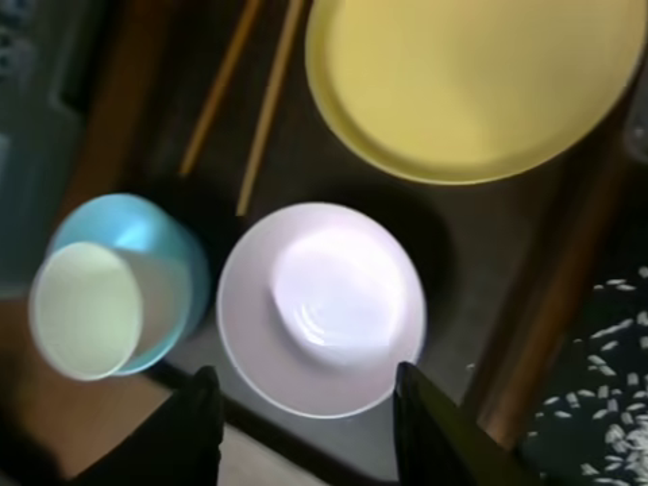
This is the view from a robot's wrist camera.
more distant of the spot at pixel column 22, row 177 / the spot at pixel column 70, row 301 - the spot at pixel column 22, row 177
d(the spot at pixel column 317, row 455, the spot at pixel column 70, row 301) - 182mm
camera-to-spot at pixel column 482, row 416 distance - 263mm
